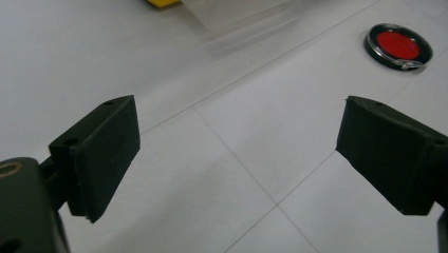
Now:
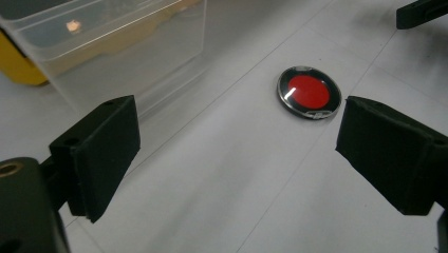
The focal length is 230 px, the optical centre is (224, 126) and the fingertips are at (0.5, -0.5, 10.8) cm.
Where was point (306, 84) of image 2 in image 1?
[395, 39]
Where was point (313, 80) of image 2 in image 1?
[402, 37]
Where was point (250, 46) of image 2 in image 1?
[339, 5]
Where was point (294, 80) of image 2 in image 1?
[382, 35]
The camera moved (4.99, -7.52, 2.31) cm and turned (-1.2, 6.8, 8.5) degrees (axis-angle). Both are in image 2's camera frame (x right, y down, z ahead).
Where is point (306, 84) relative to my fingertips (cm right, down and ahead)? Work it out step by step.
Match in image 1: (395, 39)
Lens distortion: small
With the camera's turn undone = (395, 39) rotated by (1.2, -6.8, -8.5) degrees = (344, 19)
Disparity in y = 19 - 84 = -65 px
Pixels from centre = 19 - 126 = -107 px
Depth = (focal length × move down - pixels from centre × move ahead) / disparity = (230 × (-7.52) - (-107) × 2.31) / (-65) = (-1729.6 - (-247.17)) / (-65) = -1482.43 / (-65) = 22.8 cm
Right of the camera = (x - centre x) × depth / focal length = (306 - 224) × 22.8 / 230 = 8.1 cm
Down from the camera = (y - centre y) × depth / focal length = (84 - 126) × 22.8 / 230 = -4.2 cm
From the fingertips = (right, down, depth) - fingertips = (8.1, -4.2, 22.8) - (0.5, -0.5, 10.8) = (7.6, -3.7, 12.0) cm
Would the fingertips close on that exact spot? no
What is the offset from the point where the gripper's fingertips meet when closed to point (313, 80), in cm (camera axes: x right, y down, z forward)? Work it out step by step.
Match in image 1: (402, 37)
Lens distortion: small
With the camera's turn undone = (402, 37) rotated by (1.2, -6.8, -8.5) degrees = (349, 17)
Disparity in y = 17 - 80 = -63 px
Pixels from centre = 17 - 126 = -109 px
Depth = (focal length × move down - pixels from centre × move ahead) / disparity = (230 × (-7.52) - (-109) × 2.31) / (-63) = (-1729.6 - (-251.79)) / (-63) = -1477.81 / (-63) = 23.5 cm
Right of the camera = (x - centre x) × depth / focal length = (313 - 224) × 23.5 / 230 = 9.1 cm
Down from the camera = (y - centre y) × depth / focal length = (80 - 126) × 23.5 / 230 = -4.7 cm
From the fingertips = (right, down, depth) - fingertips = (9.1, -4.7, 23.5) - (0.5, -0.5, 10.8) = (8.6, -4.2, 12.7) cm
Would the fingertips close on that exact spot? no
